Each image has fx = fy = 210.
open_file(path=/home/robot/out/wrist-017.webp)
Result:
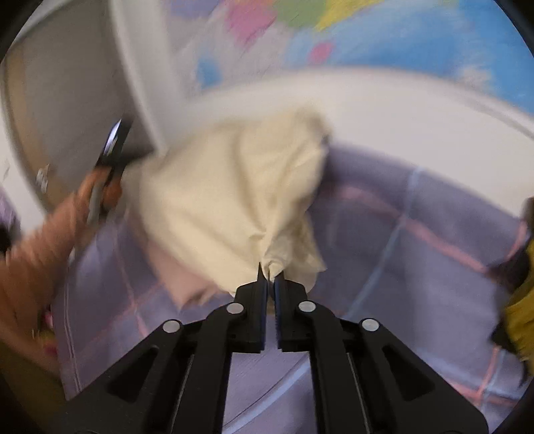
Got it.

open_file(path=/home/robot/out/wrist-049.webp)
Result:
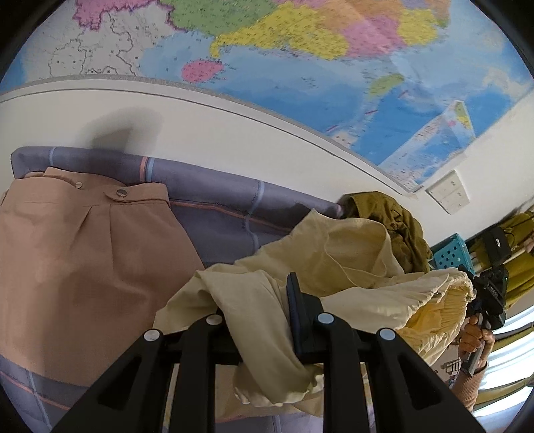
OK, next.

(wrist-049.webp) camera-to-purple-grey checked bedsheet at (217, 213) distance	11.3 inches
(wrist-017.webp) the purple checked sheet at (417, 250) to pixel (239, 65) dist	15.6 inches
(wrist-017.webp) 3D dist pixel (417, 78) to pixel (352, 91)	3.3 inches
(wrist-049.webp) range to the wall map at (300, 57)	5.4 inches
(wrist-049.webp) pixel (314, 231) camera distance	11.0 inches
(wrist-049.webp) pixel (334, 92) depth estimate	6.8 inches
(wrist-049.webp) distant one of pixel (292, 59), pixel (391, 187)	pixel (391, 187)
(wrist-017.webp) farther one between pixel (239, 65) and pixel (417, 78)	pixel (239, 65)
